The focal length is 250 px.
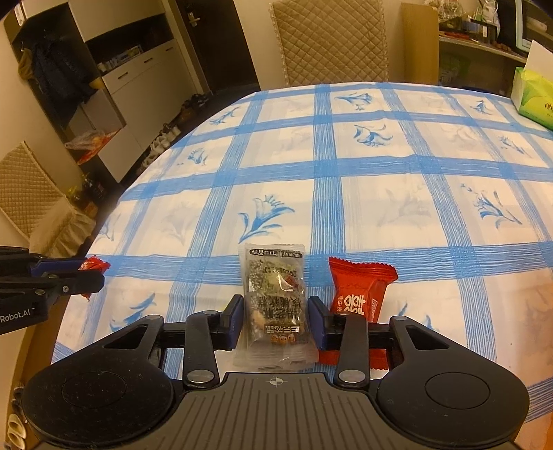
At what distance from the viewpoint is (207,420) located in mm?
42

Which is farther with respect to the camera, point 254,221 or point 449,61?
point 449,61

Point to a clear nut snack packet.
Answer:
[275,298]

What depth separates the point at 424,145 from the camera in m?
0.251

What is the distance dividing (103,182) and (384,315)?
218.5 centimetres

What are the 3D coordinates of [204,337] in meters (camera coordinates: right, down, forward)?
(-0.023, 0.032, 0.078)

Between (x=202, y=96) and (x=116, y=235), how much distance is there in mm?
2847

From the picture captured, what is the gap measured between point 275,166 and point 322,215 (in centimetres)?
9.2

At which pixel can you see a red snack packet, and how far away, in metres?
(359,294), 0.141 metres

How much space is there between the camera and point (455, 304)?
0.477ft

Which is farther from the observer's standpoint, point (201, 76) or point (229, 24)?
point (201, 76)

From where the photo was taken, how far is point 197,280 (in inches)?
8.25

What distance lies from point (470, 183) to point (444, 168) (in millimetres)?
33

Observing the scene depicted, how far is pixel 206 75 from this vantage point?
2.550m

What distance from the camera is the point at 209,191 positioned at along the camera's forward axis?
0.915 feet

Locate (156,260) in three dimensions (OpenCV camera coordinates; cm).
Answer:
(-11.8, 2.1, 23.5)

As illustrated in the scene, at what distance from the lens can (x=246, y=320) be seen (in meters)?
0.133

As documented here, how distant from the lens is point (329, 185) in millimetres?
242

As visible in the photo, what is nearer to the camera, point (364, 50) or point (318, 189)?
point (318, 189)
